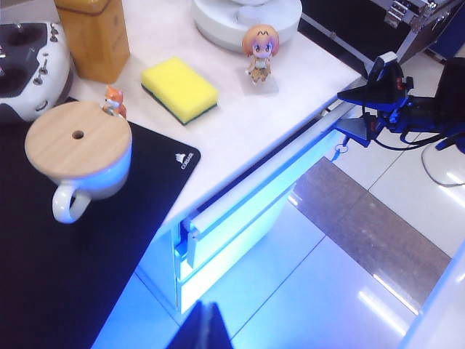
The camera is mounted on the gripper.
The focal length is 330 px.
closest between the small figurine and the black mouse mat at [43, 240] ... The black mouse mat.
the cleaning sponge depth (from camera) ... 19.0 inches.
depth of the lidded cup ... 13.5 inches.
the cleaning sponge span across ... 2.9 inches.
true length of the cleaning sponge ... 4.1 inches.
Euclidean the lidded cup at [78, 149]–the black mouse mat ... 4.4 inches.
